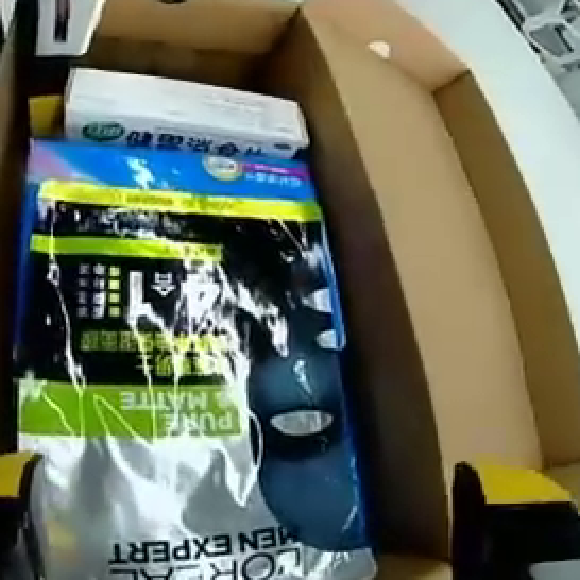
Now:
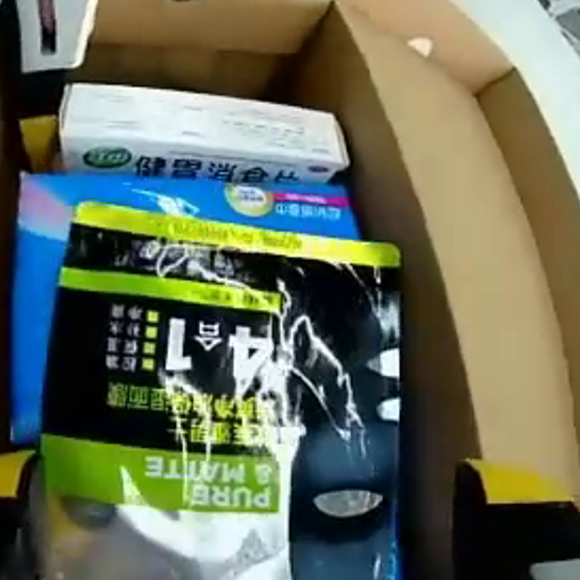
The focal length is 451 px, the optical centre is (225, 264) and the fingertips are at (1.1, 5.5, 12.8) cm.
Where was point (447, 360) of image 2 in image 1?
[397, 324]
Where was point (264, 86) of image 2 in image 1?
[240, 78]
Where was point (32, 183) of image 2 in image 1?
[42, 148]
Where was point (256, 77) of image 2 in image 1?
[233, 71]
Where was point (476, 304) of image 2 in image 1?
[426, 276]
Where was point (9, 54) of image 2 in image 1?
[25, 40]
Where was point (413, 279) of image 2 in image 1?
[364, 244]
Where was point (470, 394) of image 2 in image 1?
[420, 354]
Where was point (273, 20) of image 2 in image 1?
[247, 22]
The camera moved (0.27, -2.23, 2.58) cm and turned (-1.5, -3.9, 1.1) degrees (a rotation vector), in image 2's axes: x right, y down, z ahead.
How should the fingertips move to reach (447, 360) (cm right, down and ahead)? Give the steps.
In image 1: (397, 324)
Lens distortion: too large to triangulate
Depth ~ 14.4 cm
Right of the camera ~ 7.9 cm
Down from the camera ~ 3.4 cm
Offset = (right, down, depth) - fingertips = (7.9, 3.4, 14.4) - (1.1, 5.5, 12.8) = (6.8, -2.1, 1.6) cm
If I closed now, would that point be between the fingertips? no
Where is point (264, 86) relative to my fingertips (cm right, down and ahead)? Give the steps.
In image 1: (240, 78)
Lens distortion: too large to triangulate
Depth ~ 24.3 cm
Right of the camera ~ 2.2 cm
Down from the camera ~ -10.2 cm
Offset = (right, down, depth) - fingertips = (2.2, -10.2, 24.3) - (1.1, 5.5, 12.8) = (1.1, -15.7, 11.5) cm
If I closed now, would that point be between the fingertips? no
